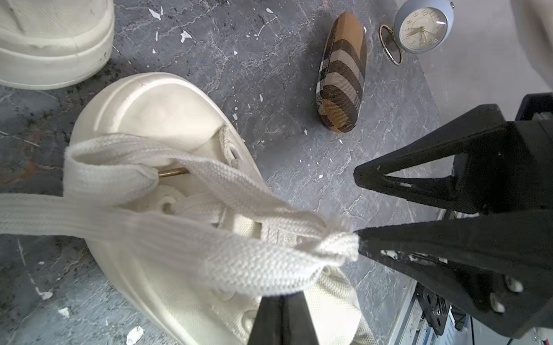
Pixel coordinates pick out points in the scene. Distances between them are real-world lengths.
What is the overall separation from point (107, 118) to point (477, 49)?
0.66 m

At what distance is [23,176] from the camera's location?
0.449ft

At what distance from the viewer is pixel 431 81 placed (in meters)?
0.58

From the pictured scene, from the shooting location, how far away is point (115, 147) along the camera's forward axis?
4.50 inches

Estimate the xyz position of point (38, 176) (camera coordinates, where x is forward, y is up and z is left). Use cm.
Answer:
(14.1, -0.1, 12.6)

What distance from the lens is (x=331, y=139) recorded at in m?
0.30

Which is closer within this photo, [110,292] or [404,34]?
[110,292]

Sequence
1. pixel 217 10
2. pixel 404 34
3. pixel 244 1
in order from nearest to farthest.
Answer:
1. pixel 217 10
2. pixel 244 1
3. pixel 404 34

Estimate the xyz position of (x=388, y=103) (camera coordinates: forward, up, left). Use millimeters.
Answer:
(402, 105, -180)

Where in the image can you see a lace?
[254, 257]

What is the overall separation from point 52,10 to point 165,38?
3.69 inches

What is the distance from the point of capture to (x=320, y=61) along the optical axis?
30.9cm

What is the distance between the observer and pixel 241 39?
0.24 m

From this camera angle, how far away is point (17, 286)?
131 mm

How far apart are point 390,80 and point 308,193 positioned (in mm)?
282

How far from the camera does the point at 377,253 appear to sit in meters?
0.13

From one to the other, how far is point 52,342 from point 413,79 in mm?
573

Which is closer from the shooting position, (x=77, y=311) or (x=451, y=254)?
(x=451, y=254)
